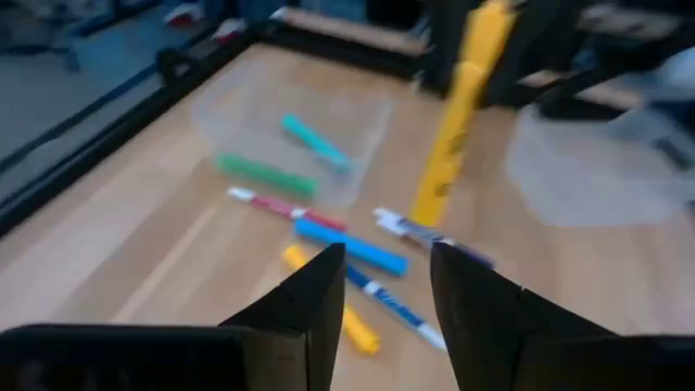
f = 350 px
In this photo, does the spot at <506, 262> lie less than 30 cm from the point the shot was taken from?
no
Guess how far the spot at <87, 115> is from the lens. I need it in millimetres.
around 1801 mm
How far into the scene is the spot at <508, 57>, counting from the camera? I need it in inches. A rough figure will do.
around 7 in
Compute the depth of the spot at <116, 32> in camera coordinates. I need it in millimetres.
around 2434 mm
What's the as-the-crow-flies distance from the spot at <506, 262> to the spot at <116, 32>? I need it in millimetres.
around 3005 mm
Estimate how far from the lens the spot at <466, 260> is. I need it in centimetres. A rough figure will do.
around 9 cm
